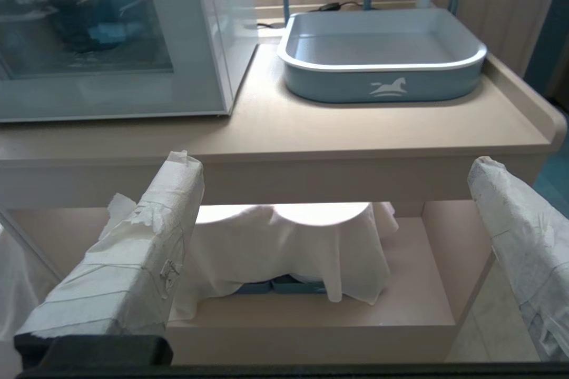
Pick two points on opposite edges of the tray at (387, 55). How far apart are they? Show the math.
True size ≈ 32.1 cm
Edges: (282, 59), (486, 52)
Size in pixels = √((486 − 282)² + (59 − 52)²) = 204 px
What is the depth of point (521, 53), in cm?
104.0
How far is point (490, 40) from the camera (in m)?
1.02
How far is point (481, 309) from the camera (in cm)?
119.5
